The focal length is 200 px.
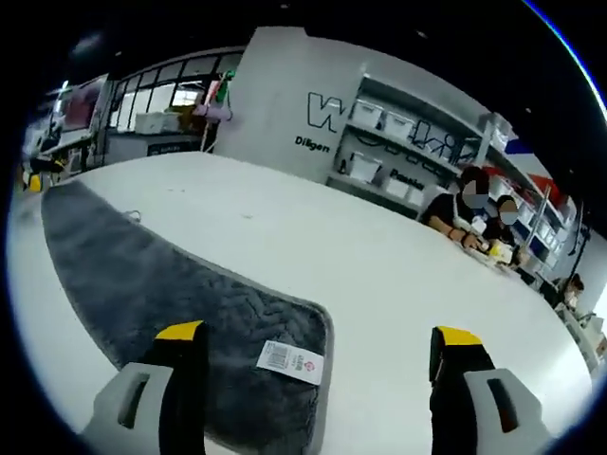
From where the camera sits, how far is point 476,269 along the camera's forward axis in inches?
21.84

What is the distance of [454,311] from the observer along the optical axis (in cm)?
28.6

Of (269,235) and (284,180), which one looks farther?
(284,180)

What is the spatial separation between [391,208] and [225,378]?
249.5 centimetres

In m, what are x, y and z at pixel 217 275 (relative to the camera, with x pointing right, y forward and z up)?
(-0.111, 0.209, -0.044)

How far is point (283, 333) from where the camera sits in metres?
0.168

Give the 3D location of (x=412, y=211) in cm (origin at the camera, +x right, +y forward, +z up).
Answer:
(121.0, 228.4, 31.4)

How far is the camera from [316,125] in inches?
87.55

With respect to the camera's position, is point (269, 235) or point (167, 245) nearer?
point (167, 245)

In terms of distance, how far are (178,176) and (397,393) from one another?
0.686m

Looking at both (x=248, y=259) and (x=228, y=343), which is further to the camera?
(x=248, y=259)

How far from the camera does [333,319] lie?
0.699 ft

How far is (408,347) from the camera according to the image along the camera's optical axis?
0.643ft

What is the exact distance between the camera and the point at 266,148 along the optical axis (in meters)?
2.361

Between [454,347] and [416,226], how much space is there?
84.7 centimetres

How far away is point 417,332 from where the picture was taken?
8.79 inches

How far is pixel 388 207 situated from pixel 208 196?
7.449ft
